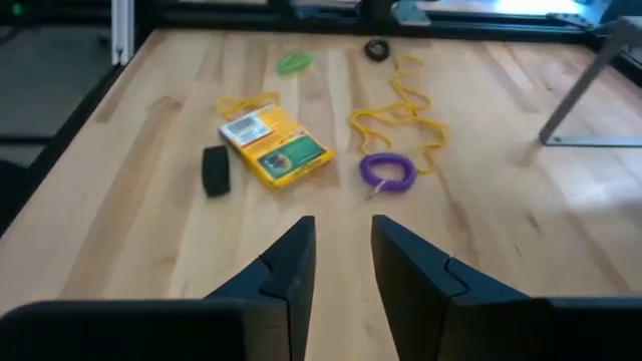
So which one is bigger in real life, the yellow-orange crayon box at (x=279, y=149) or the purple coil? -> yellow-orange crayon box
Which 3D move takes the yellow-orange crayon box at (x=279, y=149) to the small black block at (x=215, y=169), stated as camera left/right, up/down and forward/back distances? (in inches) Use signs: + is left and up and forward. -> +2.1, -0.8, -1.5
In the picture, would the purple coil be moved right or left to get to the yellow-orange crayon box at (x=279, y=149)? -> left
